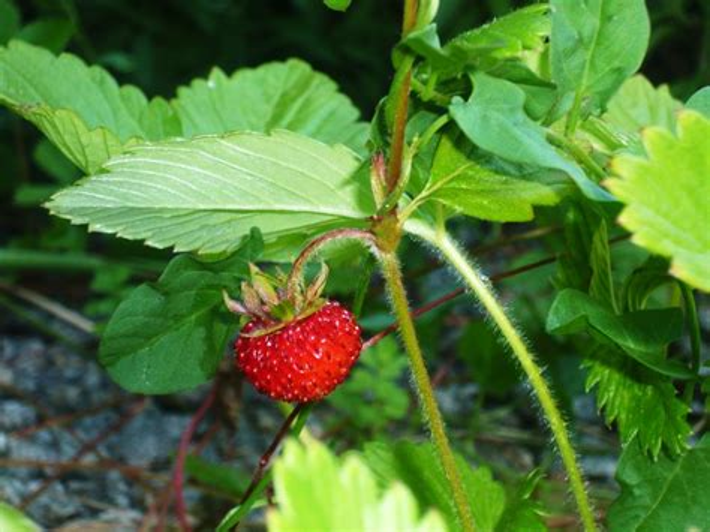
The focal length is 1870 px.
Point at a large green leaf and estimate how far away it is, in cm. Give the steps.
Location: (219, 192)
Edges: (48, 204), (363, 183)
Apparent size = √((363 - 48)² + (204 - 183)²) = 316 px
Real size ≈ 3.1 cm
Depth = focal length × real size / apparent size = 1870 × 3.1 / 316 = 18.3 cm
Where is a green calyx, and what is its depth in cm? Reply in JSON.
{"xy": [276, 300], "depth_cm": 18.4}
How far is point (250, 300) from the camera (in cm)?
18.4
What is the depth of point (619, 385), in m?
0.195
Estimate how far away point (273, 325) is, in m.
0.184
